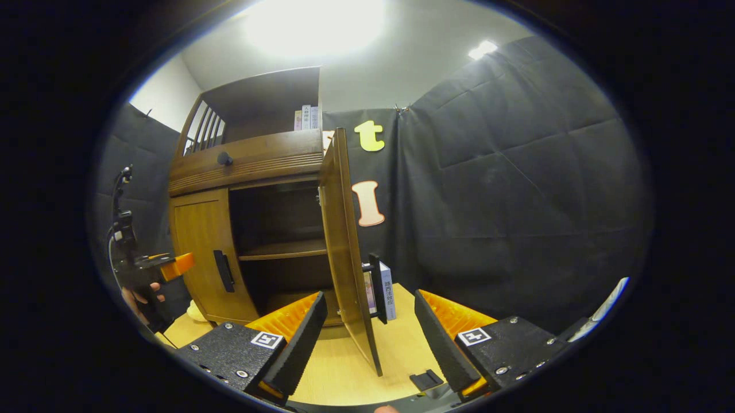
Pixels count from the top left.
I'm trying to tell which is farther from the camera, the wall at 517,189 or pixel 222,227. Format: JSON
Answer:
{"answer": "wall at 517,189"}
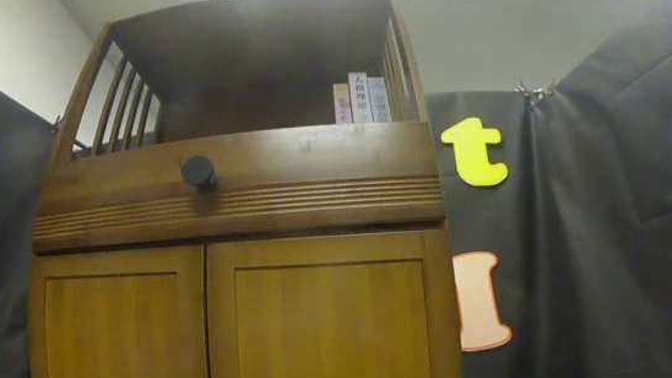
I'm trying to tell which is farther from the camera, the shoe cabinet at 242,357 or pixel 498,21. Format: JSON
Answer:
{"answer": "pixel 498,21"}
